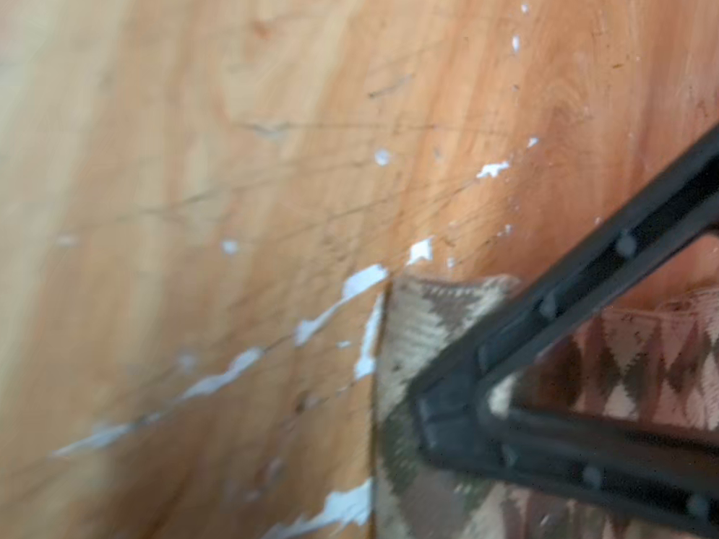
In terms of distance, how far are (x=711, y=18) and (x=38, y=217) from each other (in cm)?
25.6

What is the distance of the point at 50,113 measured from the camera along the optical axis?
7.3 centimetres

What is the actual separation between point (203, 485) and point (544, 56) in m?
0.127

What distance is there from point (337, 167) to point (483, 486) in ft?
0.213

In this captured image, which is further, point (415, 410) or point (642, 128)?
point (642, 128)

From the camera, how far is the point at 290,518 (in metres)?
0.090

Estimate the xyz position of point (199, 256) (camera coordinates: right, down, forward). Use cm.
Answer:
(-2.4, -0.1, 8.3)

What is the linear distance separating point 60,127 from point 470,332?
0.065 metres

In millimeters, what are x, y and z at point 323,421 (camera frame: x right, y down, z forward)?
(-6, 28, 94)

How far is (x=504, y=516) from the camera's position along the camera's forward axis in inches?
3.71

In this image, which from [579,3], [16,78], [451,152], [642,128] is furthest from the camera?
[642,128]

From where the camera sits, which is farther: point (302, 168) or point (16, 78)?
point (302, 168)

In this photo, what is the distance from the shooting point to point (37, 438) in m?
0.071

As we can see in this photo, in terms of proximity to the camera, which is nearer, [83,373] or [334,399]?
[83,373]

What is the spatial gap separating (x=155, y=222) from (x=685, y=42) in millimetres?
212

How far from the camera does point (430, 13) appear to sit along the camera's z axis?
110 millimetres

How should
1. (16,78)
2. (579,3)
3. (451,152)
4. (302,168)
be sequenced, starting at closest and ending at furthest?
1. (16,78)
2. (302,168)
3. (451,152)
4. (579,3)

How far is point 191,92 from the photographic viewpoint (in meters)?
0.083

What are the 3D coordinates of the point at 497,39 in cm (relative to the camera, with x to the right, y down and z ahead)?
(3.5, -5.3, 12.2)

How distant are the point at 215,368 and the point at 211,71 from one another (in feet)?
0.144

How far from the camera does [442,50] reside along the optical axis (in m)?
0.112

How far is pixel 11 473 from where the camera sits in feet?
0.228

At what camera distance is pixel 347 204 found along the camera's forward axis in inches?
3.84
